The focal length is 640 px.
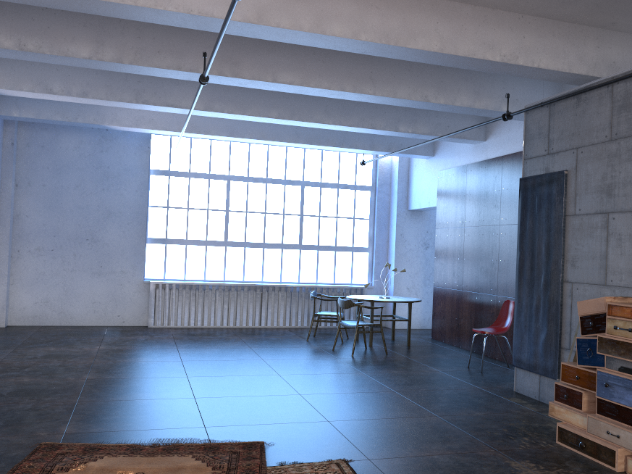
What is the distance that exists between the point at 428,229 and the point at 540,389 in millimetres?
6898

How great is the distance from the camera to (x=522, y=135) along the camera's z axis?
30.7 ft

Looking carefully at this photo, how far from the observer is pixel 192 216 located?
1278cm

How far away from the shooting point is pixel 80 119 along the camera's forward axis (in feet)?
35.0

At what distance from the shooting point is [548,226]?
22.4 ft

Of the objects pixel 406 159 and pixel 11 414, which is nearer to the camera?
pixel 11 414

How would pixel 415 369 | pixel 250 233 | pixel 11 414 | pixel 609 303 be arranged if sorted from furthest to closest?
pixel 250 233 > pixel 415 369 > pixel 11 414 > pixel 609 303

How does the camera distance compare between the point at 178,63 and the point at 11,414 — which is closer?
the point at 11,414

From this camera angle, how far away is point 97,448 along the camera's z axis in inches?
190

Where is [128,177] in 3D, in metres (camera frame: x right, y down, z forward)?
(-3.53, -1.13, 12.38)

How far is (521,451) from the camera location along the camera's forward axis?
5.07 meters

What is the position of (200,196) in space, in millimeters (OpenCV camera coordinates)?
(-2261, -806, 12832)

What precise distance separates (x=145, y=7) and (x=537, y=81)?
17.3 ft

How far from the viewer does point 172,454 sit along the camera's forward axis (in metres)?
4.70

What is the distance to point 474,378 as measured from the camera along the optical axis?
8084 mm

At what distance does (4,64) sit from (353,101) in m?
4.75

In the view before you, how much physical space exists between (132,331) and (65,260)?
1.91m

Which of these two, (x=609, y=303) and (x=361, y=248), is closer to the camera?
(x=609, y=303)

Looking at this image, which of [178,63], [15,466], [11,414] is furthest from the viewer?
[178,63]

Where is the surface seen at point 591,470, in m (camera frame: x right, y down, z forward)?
(2.04, 1.73, 4.62)

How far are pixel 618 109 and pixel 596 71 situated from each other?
2.41ft

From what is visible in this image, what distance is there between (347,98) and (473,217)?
3.71 meters

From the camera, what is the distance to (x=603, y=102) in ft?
20.1
